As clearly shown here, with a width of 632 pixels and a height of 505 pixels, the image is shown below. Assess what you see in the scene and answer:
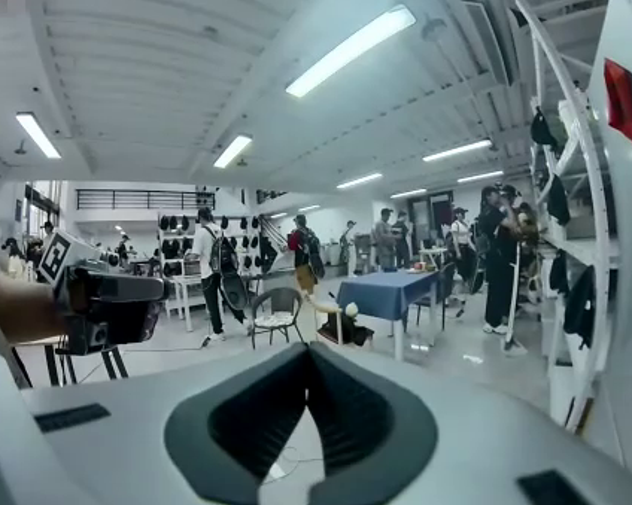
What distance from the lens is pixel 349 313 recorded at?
1677 millimetres

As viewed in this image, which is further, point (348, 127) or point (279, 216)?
point (279, 216)

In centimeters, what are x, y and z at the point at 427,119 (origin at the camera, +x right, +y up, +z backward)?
(172.2, 200.2, -293.5)

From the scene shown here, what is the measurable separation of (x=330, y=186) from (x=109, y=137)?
4012 mm

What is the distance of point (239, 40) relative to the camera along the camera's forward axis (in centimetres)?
139.0

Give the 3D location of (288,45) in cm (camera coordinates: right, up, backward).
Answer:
(-20.7, 162.4, -135.9)

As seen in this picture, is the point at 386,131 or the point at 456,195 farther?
the point at 456,195

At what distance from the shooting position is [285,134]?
321.1 centimetres

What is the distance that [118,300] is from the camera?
0.208 meters

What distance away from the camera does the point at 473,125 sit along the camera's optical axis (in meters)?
3.040

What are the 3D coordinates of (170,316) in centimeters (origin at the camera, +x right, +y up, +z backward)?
(-249.4, -114.6, -345.1)

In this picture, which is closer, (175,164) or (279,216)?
(175,164)

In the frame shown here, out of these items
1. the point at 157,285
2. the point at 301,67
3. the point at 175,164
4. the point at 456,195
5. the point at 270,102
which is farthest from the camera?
the point at 456,195

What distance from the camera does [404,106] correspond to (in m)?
2.588

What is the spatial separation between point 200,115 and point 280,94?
1.108m

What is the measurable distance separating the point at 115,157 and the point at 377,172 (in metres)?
4.954

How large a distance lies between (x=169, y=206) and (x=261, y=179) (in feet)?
7.941

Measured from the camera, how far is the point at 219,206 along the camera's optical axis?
4.735 meters

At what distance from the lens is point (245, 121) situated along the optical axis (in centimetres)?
269.5

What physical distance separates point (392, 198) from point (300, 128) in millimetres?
2477

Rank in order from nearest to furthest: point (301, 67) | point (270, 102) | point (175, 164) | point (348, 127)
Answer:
point (301, 67) → point (270, 102) → point (348, 127) → point (175, 164)

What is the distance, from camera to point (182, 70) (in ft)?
5.202

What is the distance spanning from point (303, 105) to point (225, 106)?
96.0cm
